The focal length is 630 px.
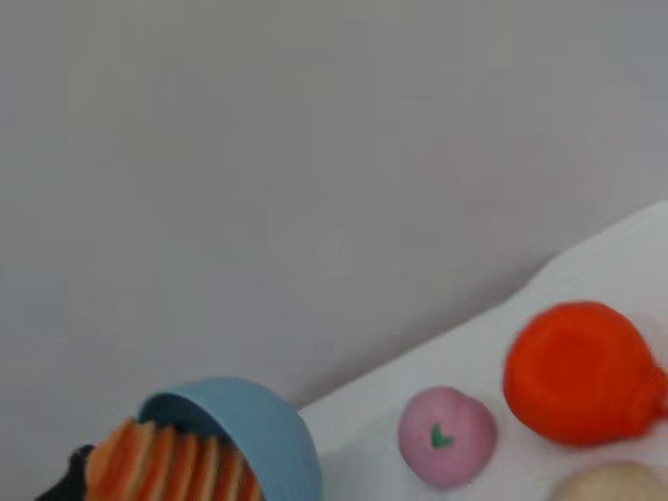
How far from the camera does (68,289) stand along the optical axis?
632 mm

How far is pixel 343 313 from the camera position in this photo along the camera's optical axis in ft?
1.94

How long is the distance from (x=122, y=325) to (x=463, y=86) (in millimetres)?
423

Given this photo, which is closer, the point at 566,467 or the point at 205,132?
the point at 566,467

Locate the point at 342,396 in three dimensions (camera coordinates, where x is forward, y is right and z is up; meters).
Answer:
(0.607, 0.002, -0.138)

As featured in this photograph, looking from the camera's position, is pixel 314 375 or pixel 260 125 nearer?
pixel 260 125

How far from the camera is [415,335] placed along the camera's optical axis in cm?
59.3

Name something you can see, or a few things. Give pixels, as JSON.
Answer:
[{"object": "bowl", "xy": [265, 427]}, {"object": "bread", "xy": [166, 466]}]

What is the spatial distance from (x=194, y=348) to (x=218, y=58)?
1.056ft

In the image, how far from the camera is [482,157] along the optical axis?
0.47m

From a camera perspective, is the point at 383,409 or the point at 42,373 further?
the point at 42,373

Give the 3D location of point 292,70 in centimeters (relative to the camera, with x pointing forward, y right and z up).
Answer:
(44.6, -3.4, 12.8)

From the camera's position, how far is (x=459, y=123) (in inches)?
17.83

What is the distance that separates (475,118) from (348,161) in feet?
0.33

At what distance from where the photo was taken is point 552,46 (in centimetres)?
40.9

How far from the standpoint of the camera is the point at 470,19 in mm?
406

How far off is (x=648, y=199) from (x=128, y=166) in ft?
1.33

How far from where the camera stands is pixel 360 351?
0.62m
